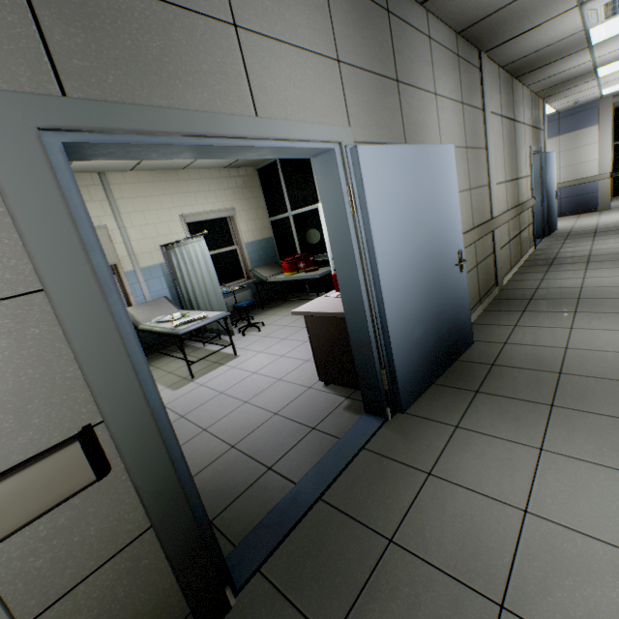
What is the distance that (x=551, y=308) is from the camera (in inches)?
152

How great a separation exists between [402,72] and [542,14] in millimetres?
2389

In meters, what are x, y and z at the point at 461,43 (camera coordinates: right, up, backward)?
(1.77, 3.10, -3.60)

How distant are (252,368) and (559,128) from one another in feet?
41.2

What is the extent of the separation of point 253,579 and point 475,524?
3.81ft

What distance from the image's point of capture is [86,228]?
106 cm

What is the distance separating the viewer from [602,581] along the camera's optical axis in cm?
126

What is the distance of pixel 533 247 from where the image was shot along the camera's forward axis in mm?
7008

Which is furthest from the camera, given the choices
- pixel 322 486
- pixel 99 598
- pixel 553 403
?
pixel 553 403

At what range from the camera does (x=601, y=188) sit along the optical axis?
9.84 metres

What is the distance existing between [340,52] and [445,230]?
1.63m

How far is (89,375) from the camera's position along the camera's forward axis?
1053 millimetres

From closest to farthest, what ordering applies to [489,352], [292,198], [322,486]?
[322,486] < [489,352] < [292,198]

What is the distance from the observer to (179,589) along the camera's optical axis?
1.31 m

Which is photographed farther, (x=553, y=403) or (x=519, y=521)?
(x=553, y=403)

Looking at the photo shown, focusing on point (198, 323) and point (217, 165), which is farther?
point (217, 165)

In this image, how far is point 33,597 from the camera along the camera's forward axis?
3.21 ft

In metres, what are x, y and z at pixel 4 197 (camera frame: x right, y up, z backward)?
(-0.89, 0.32, -0.90)

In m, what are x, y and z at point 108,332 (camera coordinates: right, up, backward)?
(-0.71, -0.08, -1.09)

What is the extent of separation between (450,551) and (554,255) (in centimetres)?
665

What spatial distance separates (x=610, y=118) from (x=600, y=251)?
22.5ft

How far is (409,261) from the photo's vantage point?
2.47 metres

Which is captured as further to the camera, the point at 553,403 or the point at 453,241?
the point at 453,241
